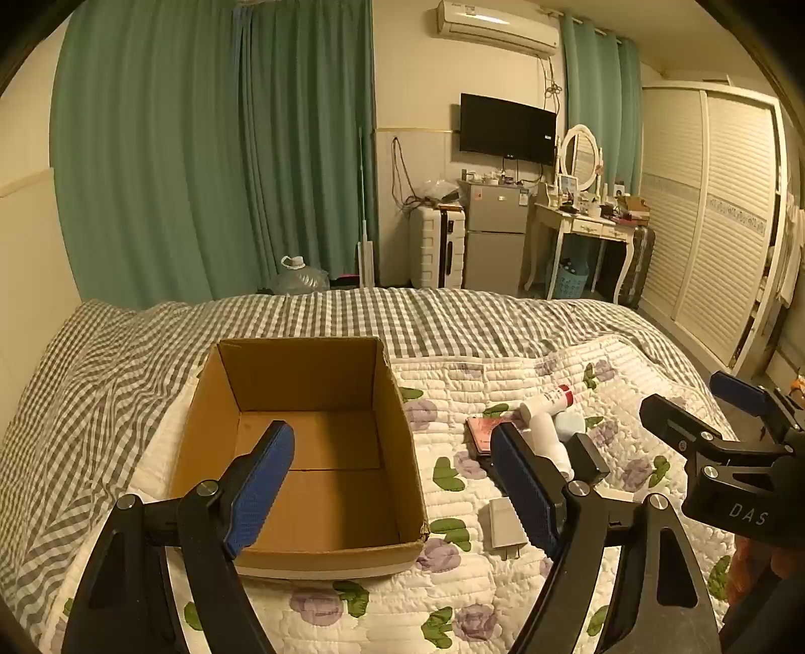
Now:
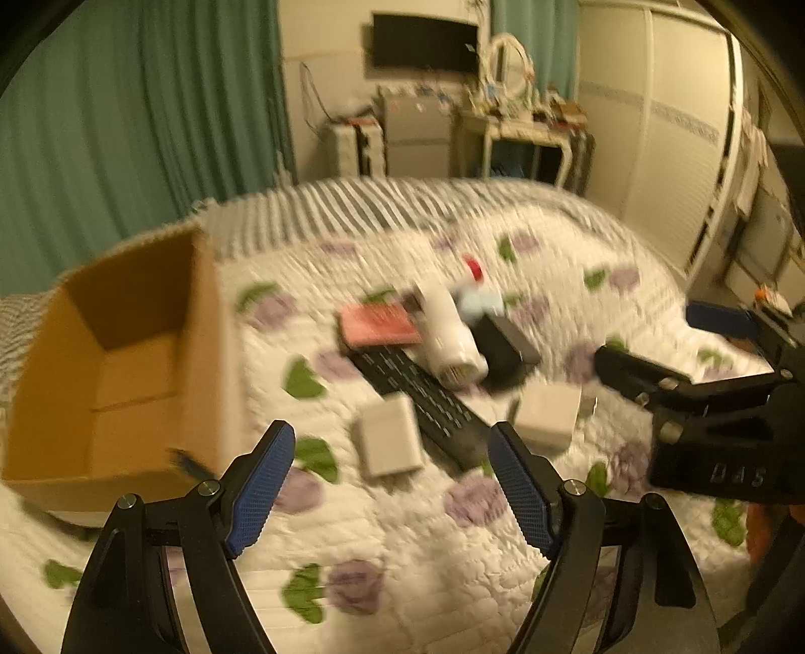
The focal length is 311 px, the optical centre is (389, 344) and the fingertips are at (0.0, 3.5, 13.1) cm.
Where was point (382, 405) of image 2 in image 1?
[502, 499]
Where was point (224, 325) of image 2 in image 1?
[408, 425]
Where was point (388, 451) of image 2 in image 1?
[507, 532]
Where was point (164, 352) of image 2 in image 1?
[313, 429]
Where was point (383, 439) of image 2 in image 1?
[504, 524]
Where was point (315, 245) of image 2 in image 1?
[453, 363]
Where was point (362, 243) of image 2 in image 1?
[487, 364]
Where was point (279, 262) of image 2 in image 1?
[422, 372]
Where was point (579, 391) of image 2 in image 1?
[631, 494]
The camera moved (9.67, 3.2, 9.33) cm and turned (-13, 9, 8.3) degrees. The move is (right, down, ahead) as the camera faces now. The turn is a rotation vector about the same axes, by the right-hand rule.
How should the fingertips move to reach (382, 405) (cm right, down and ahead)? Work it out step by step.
In image 1: (502, 499)
Lens distortion: too large to triangulate
Estimated depth ≈ 22.1 cm
Right of the camera = (x - centre x) · depth / focal length = (382 - 389) · 22.1 / 311 = -0.5 cm
Down from the camera = (y - centre y) · depth / focal length = (405 - 344) · 22.1 / 311 = 4.3 cm
Offset = (right, down, depth) - fingertips = (-0.5, 4.3, 22.1) - (0.0, 3.5, 13.1) = (-0.5, 0.8, 9.0) cm
If I closed now, would that point be between the fingertips? no
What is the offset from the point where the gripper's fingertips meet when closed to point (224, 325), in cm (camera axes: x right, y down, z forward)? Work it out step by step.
In image 1: (408, 425)
Lens distortion: too large to triangulate
Estimated depth ≈ 22.6 cm
Right of the camera ≈ -13.4 cm
Down from the camera ≈ -1.5 cm
Offset = (right, down, depth) - fingertips = (-13.4, -1.5, 22.6) - (0.0, 3.5, 13.1) = (-13.4, -5.0, 9.5) cm
If I closed now, would that point be between the fingertips? no
